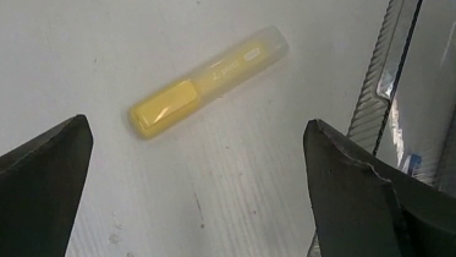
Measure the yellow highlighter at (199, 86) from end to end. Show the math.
Actual size ≈ 12.0 cm
Edges: (133, 127), (282, 37)
Apparent size = √((282 - 133)² + (127 - 37)²) = 174 px
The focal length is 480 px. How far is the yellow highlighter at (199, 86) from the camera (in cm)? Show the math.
Distance = focal length × actual size / apparent size = 480 × 12.0 / 174 = 33.1 cm
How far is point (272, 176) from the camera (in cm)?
31.6
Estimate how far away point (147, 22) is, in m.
0.335
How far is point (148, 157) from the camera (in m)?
0.311
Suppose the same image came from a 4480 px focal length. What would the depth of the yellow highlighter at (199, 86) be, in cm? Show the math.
Distance = focal length × actual size / apparent size = 4480 × 12.0 / 174 = 309.0 cm
